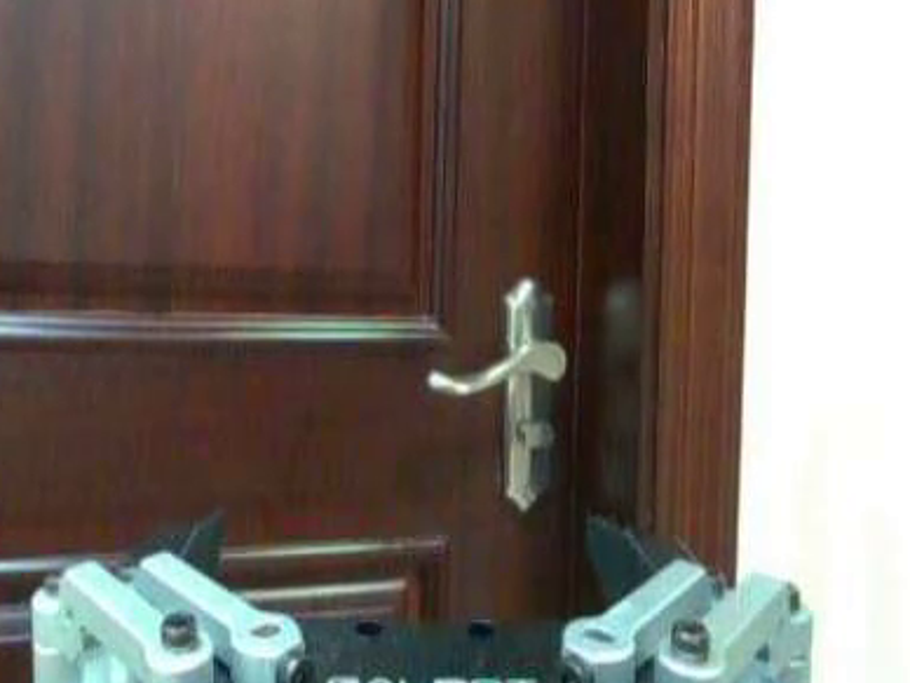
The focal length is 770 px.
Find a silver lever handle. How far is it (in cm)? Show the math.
Position in the image: (542, 360)
Edges: (427, 382), (566, 358)
Apparent span = √((566 - 427)² + (382 - 358)²) = 141 px
Physical span ≈ 11.2 cm
Depth = focal length × physical span / apparent span = 770 × 11.2 / 141 = 61.2 cm
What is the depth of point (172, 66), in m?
0.587
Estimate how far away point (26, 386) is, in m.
0.564
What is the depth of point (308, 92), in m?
0.612
